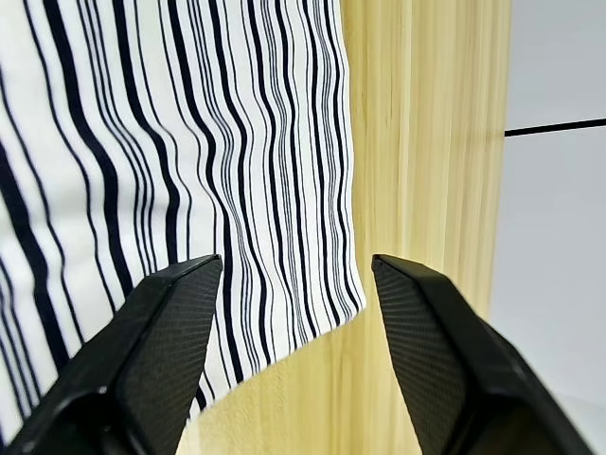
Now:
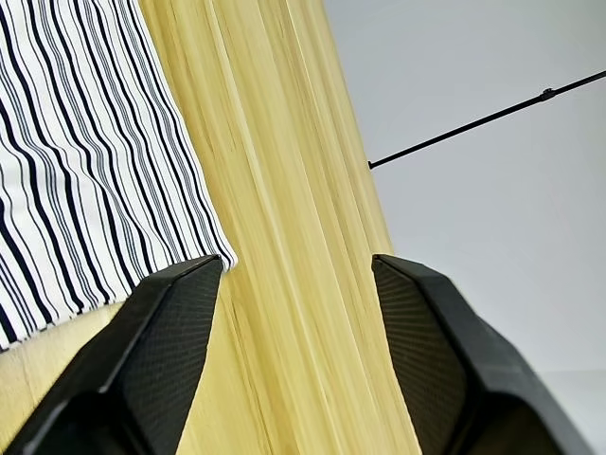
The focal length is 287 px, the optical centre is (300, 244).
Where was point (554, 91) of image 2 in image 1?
out of view
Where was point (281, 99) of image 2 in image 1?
[453, 41]
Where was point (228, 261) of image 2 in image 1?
[355, 307]
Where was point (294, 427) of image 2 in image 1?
out of view
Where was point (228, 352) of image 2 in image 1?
[328, 428]
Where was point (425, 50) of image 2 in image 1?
out of view
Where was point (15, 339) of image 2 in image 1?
out of view
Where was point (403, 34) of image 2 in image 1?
out of view
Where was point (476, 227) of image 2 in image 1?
[598, 249]
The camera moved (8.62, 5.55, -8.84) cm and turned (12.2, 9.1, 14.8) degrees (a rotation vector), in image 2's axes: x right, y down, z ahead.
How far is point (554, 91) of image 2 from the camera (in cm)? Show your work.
Match in image 1: out of view, so can't triangulate
Depth by eye ≈ 81.1 cm
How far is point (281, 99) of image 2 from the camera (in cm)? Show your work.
Match in image 1: (453, 41)
Lens distortion: small
Corrected for the turn = (453, 41) rotated by (-12.2, -9.1, -14.8) degrees = (346, 108)
Shift in x = 346 − 281 = 65 px
Pixels from centre = 346 − 300 = 46 px
Depth = (focal length × move right − pixels from centre × move ahead) / shift = (287 × 8.62 − 46 × (-8.84)) / 65 = (2473.94 − (-406.64)) / 65 = 2880.58 / 65 = 44.3 cm
